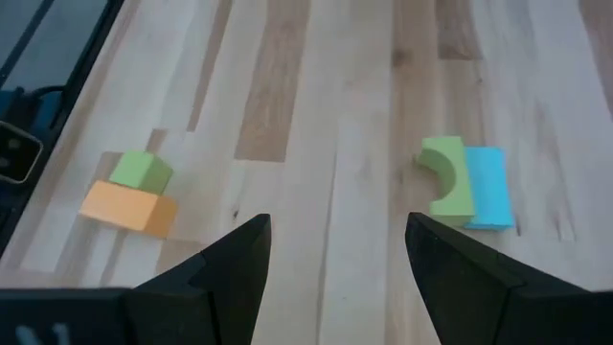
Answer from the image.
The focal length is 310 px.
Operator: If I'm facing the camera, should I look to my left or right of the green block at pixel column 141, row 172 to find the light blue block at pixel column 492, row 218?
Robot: left
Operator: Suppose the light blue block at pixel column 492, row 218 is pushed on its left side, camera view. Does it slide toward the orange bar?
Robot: no
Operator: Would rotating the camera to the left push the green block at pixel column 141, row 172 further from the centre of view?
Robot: no
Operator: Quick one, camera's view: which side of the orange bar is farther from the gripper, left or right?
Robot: left
